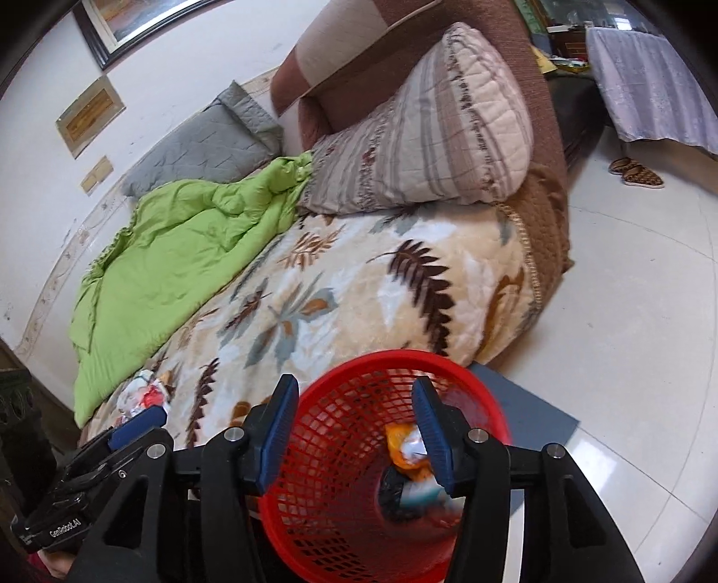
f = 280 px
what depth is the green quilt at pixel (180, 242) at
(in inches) ~29.4 inches.
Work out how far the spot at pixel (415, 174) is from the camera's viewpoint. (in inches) ~13.7 inches.
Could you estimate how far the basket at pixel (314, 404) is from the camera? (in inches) ~10.2 inches.
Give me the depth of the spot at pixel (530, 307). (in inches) ~15.4 inches.
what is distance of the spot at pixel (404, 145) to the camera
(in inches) ~14.3 inches.
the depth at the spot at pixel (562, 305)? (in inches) ~23.3 inches.
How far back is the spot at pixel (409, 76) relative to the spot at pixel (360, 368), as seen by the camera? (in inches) ~4.9 inches.
